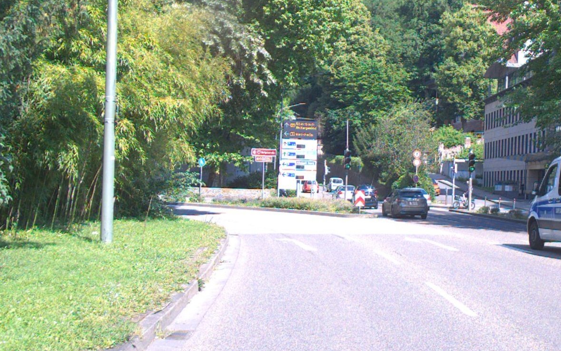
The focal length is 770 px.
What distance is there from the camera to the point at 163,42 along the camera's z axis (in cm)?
2358

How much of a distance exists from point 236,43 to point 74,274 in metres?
23.5

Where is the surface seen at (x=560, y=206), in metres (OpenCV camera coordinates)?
(6.59, 0.69, 17.52)

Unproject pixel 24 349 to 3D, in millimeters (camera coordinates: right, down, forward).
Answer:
(-1936, 1261, 6048)

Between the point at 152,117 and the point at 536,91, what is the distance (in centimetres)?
1599

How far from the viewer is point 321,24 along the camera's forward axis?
60.0m

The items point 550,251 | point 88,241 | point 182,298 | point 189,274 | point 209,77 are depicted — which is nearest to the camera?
point 182,298

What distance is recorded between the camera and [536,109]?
2971 centimetres

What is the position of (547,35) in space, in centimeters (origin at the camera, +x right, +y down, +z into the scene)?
(1001, -501, 2799)

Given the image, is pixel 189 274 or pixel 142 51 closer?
pixel 189 274

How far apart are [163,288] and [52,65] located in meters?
10.3

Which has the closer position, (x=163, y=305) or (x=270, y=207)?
(x=163, y=305)

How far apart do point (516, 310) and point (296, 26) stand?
52.9 metres

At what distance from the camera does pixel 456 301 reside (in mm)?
9906

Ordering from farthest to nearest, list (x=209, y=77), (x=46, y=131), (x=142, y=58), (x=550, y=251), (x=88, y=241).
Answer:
(x=209, y=77)
(x=142, y=58)
(x=550, y=251)
(x=46, y=131)
(x=88, y=241)

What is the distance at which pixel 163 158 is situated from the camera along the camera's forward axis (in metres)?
23.9

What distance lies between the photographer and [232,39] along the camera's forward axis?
108 feet

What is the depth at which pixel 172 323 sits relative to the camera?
8.47 meters

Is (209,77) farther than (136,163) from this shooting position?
Yes

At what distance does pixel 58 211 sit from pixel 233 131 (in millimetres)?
45931

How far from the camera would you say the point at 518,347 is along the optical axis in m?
7.14

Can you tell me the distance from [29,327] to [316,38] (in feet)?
182

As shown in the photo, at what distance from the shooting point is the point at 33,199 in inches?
688
